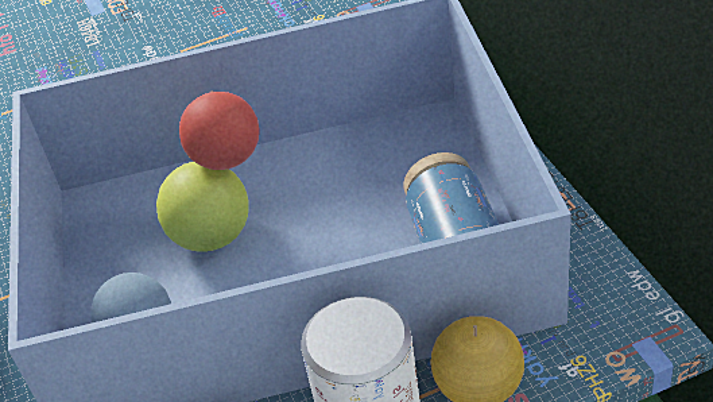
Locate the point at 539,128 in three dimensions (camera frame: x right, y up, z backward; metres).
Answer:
(0.290, 0.114, -1.727)

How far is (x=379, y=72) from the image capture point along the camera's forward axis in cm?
101.1

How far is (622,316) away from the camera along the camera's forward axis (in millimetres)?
841

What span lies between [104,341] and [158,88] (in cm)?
30.0

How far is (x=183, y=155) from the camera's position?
3.369 ft

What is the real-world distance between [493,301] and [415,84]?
11.60 inches

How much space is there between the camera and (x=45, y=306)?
842 mm

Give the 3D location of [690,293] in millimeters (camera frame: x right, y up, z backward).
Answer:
(445, -123, -1452)

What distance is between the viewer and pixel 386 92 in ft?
3.376

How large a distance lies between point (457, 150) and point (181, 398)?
13.95 inches

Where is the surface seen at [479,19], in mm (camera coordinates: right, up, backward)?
(202, 299, -1800)

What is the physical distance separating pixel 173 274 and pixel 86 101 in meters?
0.177

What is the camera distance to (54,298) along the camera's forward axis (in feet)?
2.894

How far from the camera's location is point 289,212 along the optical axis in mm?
965

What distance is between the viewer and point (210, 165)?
0.883 metres

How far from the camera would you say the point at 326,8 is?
3.916 ft

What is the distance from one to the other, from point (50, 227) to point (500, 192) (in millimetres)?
393
